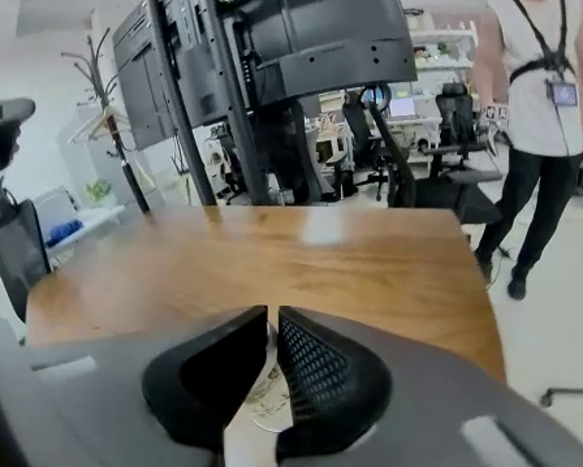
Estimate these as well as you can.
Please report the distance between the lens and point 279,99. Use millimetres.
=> 452 millimetres
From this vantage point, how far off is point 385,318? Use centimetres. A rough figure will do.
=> 19 centimetres
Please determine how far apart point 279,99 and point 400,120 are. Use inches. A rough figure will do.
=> 106 inches
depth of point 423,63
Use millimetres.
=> 1850 millimetres
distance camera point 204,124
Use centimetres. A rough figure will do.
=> 56 centimetres
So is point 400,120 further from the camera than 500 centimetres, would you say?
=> no
